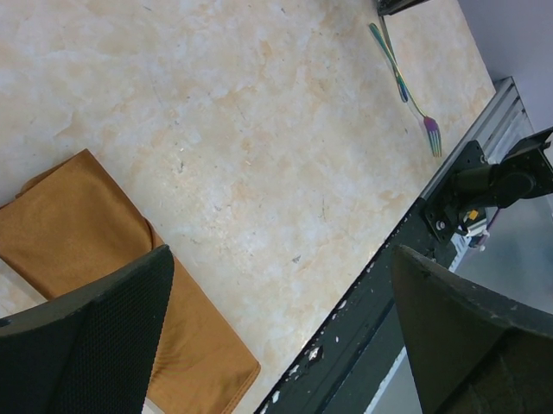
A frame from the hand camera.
- Can you tell me whether the spot at <511, 166> or the spot at <30, 109> is closer to the camera?
= spot at <30, 109>
- Is it the spot at <539, 329> or the spot at <196, 305> that's farther from the camera?
= spot at <196, 305>
- From where this photo was taken, how far away is the spot at <38, 79> (inches)? Round it. Just the number.
= 11
- how far away is the spot at <167, 72> from the camera in this shot
Measure in inches. Round it. Just the number.
= 13
- Estimate depth: the spot at <281, 159>. Measure in inches. Round it. Just the number.
= 16
- Measure the straight-line distance from the spot at <539, 329> to the spot at <38, 79>. Measure in inches. Round it. Just the number.
= 13
- dist the spot at <281, 159> to the spot at <196, 305> (inches)? Round it. Just the number.
= 7
- Quick check: how far is the spot at <167, 72> from the spot at <30, 109> (inches)? Round it. Just the number.
= 5
